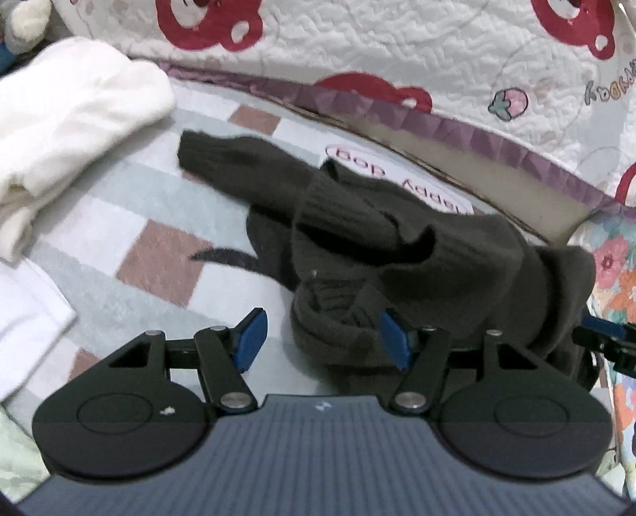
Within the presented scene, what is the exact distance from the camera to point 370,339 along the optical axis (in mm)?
165

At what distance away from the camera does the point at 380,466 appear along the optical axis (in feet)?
0.14

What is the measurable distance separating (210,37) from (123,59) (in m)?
0.16

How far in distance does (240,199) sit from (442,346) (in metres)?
0.25

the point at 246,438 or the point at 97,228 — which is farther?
the point at 97,228

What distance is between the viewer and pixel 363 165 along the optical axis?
42.0 centimetres

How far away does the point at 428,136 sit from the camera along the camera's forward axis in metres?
0.46

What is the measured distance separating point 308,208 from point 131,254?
153 mm

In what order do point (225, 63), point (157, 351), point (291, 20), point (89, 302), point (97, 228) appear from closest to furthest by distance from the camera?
point (157, 351) → point (89, 302) → point (97, 228) → point (291, 20) → point (225, 63)

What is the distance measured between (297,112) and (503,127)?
354 mm

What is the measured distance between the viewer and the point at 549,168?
0.43m

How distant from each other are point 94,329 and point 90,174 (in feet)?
0.56

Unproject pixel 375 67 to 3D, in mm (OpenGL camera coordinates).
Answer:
(84, 270, -390)

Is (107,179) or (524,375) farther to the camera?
(107,179)

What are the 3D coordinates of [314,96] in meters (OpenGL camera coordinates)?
(-0.010, 0.241, -0.442)

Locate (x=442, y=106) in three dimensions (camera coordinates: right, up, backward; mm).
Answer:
(198, 225, -417)

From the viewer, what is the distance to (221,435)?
0.161ft

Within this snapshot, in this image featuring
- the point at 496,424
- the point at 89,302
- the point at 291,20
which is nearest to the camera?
the point at 496,424

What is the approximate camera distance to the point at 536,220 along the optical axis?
54.3 cm

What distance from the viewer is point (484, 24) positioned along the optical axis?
0.982 feet

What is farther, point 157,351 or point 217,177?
point 217,177

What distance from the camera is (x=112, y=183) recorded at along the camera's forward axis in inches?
9.44

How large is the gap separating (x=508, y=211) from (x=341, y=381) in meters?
0.54
